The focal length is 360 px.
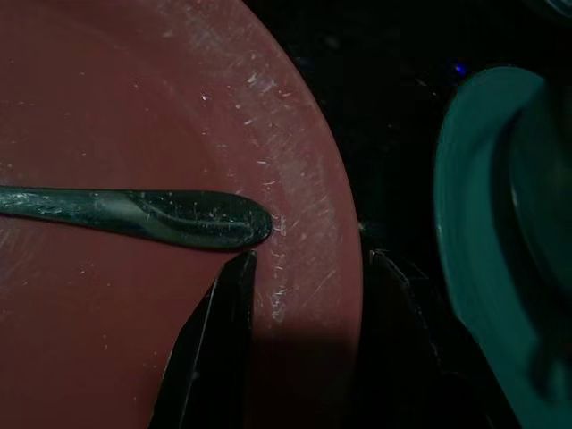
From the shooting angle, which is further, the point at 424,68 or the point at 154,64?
the point at 424,68

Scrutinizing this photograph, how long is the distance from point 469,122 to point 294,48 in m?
0.08

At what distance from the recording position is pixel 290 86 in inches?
4.24

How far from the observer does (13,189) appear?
0.10m

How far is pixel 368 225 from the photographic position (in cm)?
13.7

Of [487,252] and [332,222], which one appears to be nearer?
[332,222]

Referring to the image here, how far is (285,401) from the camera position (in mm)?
81

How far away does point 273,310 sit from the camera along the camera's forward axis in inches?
3.79

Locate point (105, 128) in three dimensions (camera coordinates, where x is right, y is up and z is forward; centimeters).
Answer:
(-5.7, 2.5, 11.2)

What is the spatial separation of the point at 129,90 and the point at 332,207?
7.9cm

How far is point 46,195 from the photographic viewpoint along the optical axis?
0.10 metres

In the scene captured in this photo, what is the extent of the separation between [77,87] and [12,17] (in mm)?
24

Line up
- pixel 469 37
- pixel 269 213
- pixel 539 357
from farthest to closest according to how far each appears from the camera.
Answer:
1. pixel 469 37
2. pixel 539 357
3. pixel 269 213

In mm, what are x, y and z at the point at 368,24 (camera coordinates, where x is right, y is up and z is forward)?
(38, 87, 170)

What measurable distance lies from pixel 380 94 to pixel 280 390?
129mm

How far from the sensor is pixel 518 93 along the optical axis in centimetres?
18.0

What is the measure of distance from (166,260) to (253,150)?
0.04 metres

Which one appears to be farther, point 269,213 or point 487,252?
point 487,252

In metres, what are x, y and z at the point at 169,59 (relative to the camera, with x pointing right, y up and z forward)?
(-0.040, 0.050, 0.120)

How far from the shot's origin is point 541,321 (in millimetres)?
154

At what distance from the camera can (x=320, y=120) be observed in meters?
0.11

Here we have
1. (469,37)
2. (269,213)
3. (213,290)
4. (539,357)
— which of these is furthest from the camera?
(469,37)

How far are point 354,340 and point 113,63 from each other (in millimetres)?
118
